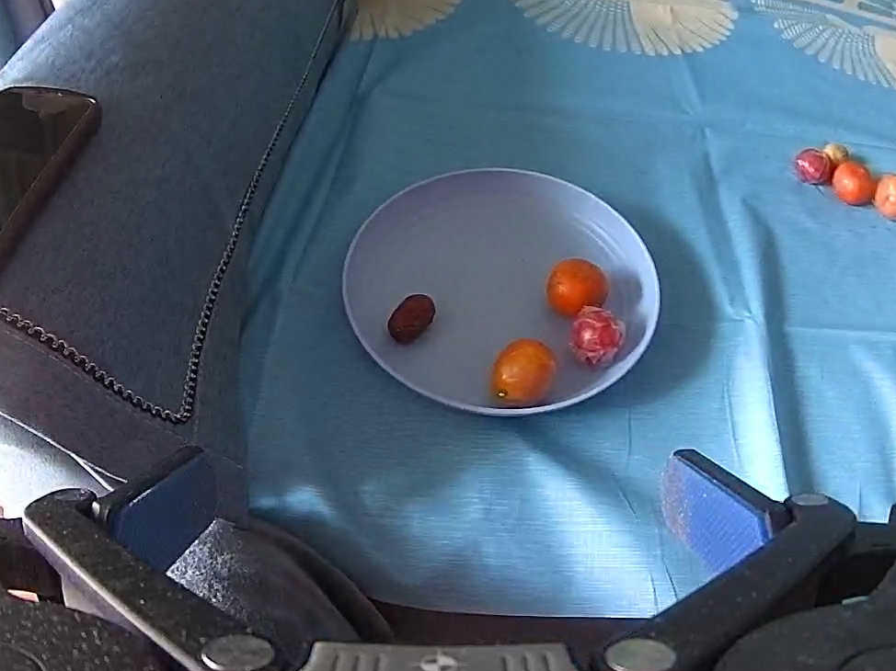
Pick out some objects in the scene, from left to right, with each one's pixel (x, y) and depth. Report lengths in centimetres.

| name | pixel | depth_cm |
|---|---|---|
| dried red date | [415, 313] | 40.6 |
| light purple plate | [484, 244] | 45.7 |
| small orange fruit | [523, 372] | 36.7 |
| small orange fruit | [572, 285] | 40.8 |
| pink wrapped candy | [596, 336] | 38.6 |
| pink wrapped candy | [810, 165] | 49.6 |
| small orange fruit | [852, 181] | 48.1 |

